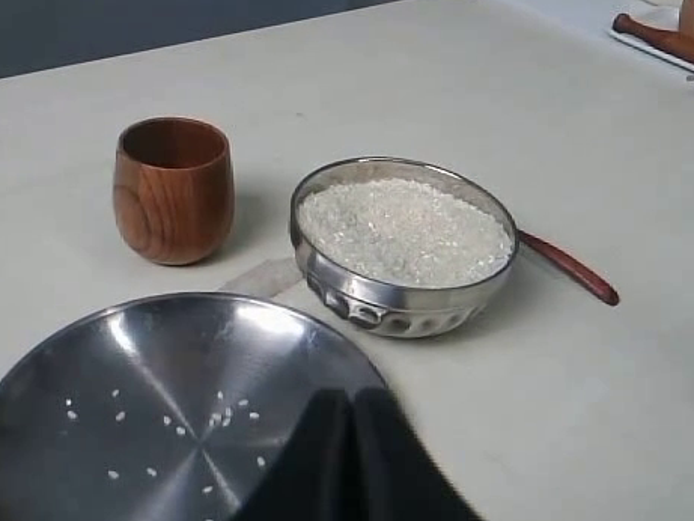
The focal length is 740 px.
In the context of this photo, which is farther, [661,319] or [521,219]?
[521,219]

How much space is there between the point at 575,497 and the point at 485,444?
0.050 metres

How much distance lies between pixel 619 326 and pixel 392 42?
1.577 ft

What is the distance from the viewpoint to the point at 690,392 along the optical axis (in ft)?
1.482

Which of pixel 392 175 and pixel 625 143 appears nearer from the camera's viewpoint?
pixel 392 175

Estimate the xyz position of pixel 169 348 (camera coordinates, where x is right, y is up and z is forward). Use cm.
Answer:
(-9.9, -4.9, 41.4)

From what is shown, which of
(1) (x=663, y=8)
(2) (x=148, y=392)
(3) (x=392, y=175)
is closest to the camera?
(2) (x=148, y=392)

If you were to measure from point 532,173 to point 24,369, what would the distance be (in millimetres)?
439

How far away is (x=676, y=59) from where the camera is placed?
2.858 feet

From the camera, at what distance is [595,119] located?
2.465ft

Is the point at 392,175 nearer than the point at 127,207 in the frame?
No

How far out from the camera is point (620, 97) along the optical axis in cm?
80.8

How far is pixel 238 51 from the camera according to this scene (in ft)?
2.513

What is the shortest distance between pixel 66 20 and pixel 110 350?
2.071ft

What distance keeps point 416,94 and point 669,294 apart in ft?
1.083

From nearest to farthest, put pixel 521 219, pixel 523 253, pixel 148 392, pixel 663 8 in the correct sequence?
pixel 148 392 < pixel 523 253 < pixel 521 219 < pixel 663 8

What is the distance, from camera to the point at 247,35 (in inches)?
31.70

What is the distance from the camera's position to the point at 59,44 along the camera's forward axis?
0.902 metres

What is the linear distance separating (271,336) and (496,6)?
73.5 centimetres

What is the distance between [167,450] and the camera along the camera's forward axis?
1.198 feet

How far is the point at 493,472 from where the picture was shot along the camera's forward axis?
0.383 m

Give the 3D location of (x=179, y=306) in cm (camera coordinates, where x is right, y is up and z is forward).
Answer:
(-9.7, -2.7, 43.1)

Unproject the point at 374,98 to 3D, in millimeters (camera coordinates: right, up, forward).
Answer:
(27, 159, 723)
